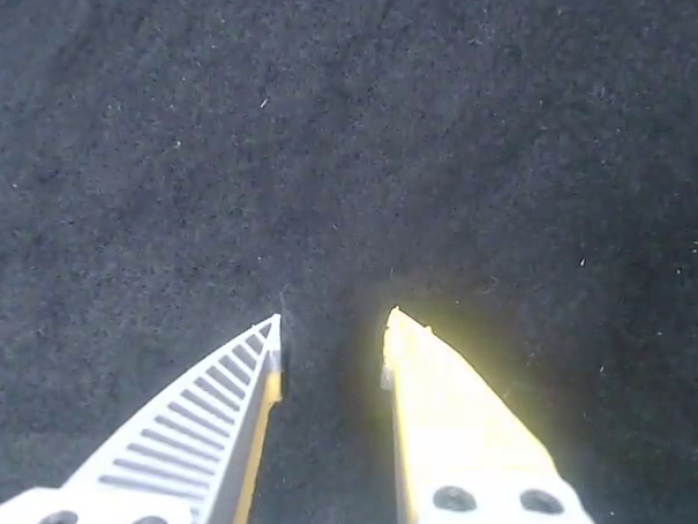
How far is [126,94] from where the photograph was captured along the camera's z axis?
0.513 ft

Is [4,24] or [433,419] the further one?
[4,24]

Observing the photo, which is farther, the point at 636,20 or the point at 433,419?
the point at 636,20

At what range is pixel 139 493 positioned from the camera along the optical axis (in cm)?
7.4

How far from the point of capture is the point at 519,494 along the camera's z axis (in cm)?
7.6

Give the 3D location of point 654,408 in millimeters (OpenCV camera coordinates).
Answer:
(86, 41, 150)

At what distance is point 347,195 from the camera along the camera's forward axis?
15.4 cm

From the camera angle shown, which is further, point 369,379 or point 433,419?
point 369,379

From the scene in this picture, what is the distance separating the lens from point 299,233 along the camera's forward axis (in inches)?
6.06

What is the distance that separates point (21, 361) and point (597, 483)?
170 mm

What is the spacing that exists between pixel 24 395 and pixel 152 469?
10.0 centimetres

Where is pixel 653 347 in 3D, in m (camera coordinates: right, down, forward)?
(0.086, 0.024, 0.150)

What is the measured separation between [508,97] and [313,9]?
0.207 ft

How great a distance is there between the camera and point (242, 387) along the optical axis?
0.103m

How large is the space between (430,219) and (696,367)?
85mm

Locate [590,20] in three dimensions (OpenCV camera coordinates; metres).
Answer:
(0.070, -0.070, 0.153)

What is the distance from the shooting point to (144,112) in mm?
156

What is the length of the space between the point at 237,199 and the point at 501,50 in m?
0.089

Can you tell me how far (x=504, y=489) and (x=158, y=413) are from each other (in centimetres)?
5.9

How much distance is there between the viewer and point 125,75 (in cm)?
15.6

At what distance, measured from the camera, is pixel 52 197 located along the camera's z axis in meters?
0.156
